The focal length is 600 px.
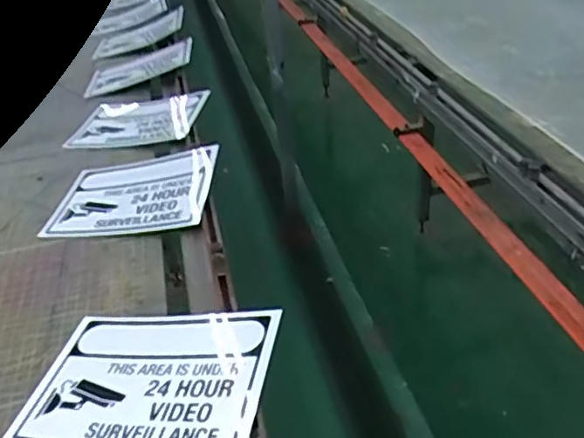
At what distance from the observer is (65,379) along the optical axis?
892mm

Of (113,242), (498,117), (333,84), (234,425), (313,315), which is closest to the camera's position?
(234,425)

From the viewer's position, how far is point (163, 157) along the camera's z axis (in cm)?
135.8

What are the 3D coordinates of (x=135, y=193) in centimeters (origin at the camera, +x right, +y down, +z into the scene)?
(-33.3, -5.5, 127.2)

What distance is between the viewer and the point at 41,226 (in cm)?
122.8

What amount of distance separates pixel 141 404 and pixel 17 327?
0.301 m

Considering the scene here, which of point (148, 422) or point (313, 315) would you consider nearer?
point (148, 422)

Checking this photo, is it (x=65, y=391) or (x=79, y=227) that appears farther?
(x=79, y=227)

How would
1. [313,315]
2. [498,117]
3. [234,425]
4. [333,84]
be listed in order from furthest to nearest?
[333,84] > [313,315] > [498,117] > [234,425]

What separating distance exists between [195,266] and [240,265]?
102.2cm

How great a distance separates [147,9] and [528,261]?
163.5 cm

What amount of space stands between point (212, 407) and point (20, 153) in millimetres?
1003

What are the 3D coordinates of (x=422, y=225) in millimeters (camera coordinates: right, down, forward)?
(483, 24, 2202)

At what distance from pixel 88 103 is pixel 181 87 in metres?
0.266

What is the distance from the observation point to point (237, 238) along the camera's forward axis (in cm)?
213.9

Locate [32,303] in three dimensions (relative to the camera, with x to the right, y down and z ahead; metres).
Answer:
(-0.449, 0.146, 1.035)

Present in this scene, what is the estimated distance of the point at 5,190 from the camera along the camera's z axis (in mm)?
1380

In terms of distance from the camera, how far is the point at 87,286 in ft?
3.509

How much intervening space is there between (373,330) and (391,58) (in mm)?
977

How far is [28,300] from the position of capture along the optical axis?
104.0 cm

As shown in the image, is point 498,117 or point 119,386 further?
point 498,117

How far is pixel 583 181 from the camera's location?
1.232 m

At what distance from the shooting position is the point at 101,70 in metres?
1.901
